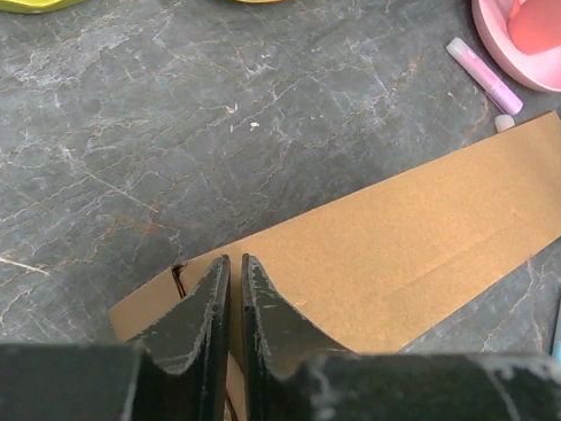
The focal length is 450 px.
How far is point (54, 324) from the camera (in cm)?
29.5
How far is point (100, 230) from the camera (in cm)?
32.4
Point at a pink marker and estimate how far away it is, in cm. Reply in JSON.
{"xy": [499, 92], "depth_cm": 53.3}
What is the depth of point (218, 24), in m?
0.416
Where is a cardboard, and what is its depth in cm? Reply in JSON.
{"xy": [376, 264], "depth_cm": 17.7}
